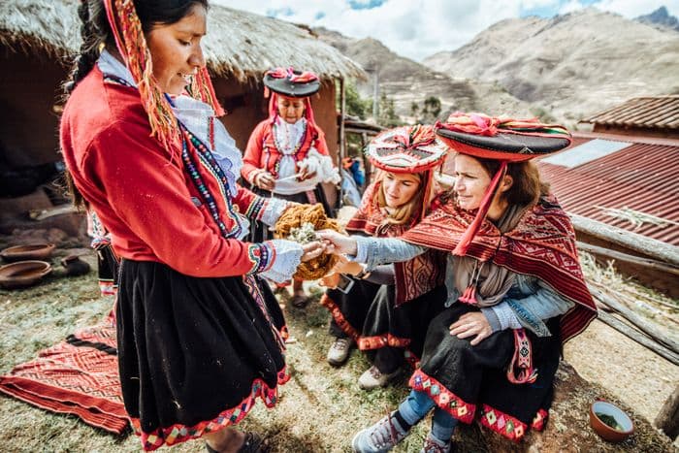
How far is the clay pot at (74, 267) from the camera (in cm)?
430.5
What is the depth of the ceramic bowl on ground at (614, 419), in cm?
161.3
